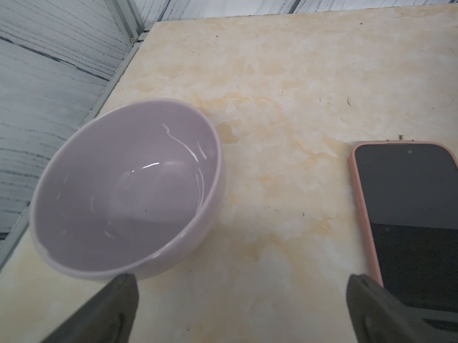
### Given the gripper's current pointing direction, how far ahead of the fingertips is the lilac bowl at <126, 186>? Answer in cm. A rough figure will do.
9 centimeters

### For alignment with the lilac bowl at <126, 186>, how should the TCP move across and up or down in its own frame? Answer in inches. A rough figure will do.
4 inches left / 1 inch down

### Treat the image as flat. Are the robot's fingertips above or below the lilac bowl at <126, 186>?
below

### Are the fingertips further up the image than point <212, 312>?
yes

